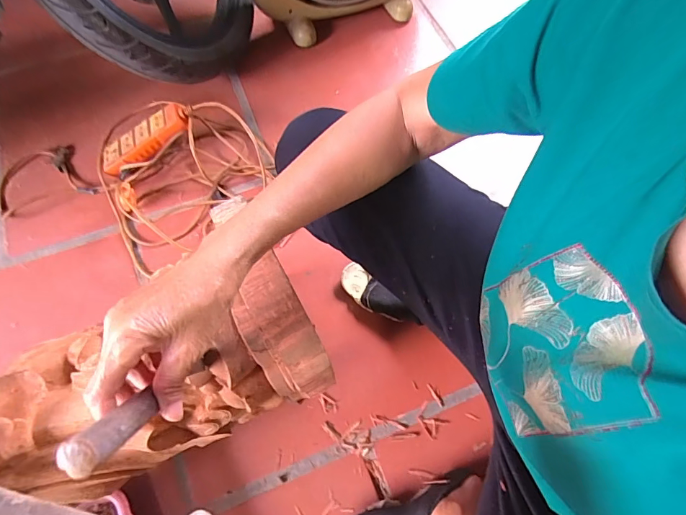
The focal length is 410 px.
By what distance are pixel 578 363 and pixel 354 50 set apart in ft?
3.042

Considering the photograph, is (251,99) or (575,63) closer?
(575,63)

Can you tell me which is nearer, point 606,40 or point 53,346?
point 606,40

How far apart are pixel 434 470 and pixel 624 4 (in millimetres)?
595

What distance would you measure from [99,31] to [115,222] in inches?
12.69

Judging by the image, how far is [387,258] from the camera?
1.426ft

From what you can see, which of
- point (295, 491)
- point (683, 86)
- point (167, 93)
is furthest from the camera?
point (167, 93)

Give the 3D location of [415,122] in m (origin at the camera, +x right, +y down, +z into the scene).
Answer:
(0.063, -0.117, 0.351)

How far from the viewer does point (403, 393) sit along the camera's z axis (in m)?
0.652

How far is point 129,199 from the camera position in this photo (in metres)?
0.742

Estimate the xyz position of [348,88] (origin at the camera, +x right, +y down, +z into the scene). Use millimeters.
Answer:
(14, -398, 957)

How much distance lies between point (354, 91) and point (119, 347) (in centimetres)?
84.5

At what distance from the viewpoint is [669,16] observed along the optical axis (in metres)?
0.191

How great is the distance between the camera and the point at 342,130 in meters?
0.352

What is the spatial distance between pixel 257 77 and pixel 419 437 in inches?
31.47

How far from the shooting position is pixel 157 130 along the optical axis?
2.458 ft

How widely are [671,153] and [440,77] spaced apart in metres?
0.172

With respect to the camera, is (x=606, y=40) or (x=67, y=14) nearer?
(x=606, y=40)

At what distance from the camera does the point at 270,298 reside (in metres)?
0.416

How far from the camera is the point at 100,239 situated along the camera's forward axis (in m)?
0.770

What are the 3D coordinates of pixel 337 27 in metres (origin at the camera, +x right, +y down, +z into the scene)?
(-0.012, -0.569, 1.003)

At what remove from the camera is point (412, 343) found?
68.5 centimetres

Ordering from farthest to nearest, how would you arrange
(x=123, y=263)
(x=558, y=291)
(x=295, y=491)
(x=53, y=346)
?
(x=123, y=263)
(x=295, y=491)
(x=53, y=346)
(x=558, y=291)
